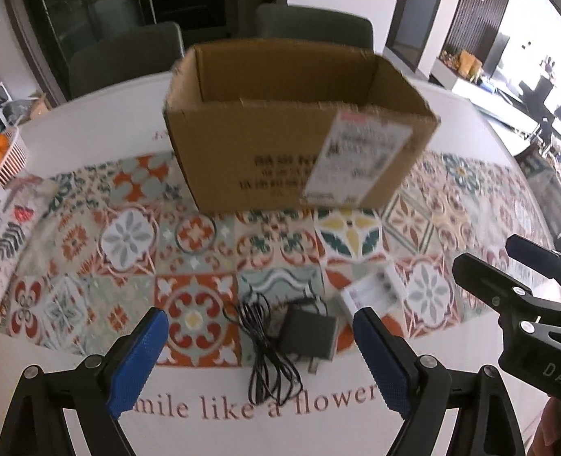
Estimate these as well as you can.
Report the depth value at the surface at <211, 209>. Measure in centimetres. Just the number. 28.1
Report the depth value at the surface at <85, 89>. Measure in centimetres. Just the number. 46.5
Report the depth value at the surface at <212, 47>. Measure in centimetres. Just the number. 22.9
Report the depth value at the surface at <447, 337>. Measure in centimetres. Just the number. 24.0
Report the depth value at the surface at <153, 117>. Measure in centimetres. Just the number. 38.3
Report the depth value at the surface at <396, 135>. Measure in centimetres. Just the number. 19.6
